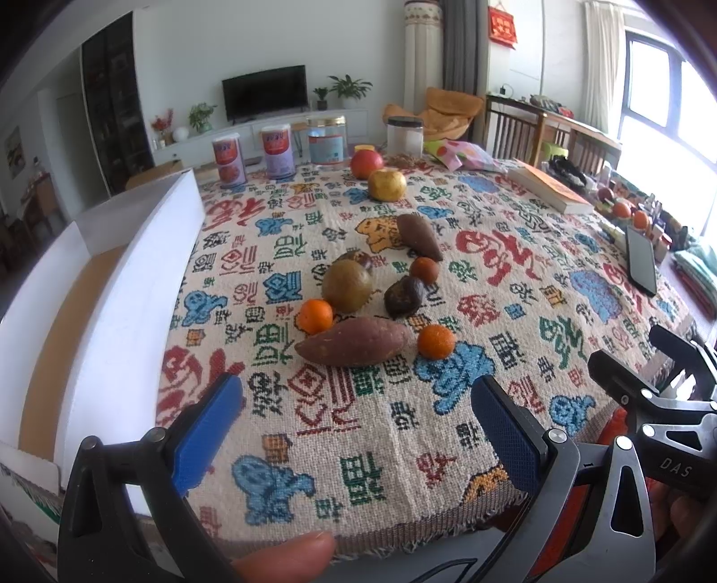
Does the green-brown round fruit at (346, 284) miss out on being the more distant of it and the yellow pear at (387, 185) from the lens?
a) no
b) yes
b
If the camera photo were rotated 180 degrees, which side of the book at (553, 188) would the yellow pear at (387, 185) appear on: right or left?
a) right
b) left
a
If every pixel's y is replaced by the image height minus y, which side of the book at (553, 188) does the reddish small fruit at (425, 269) land on, left or right?
a) right
b) left
b
If this were one lens of a stereo pair, which would show the smaller disparity between left and right images: the dark wrinkled fruit at (405, 295) or the red apple at (365, 163)?
a) the red apple
b) the dark wrinkled fruit
a
If a horizontal line sweeps up the photo from its bottom edge, which would it touch first, the smaller sweet potato at (418, 236) or the large sweet potato at (353, 342)?
a) the smaller sweet potato
b) the large sweet potato
b
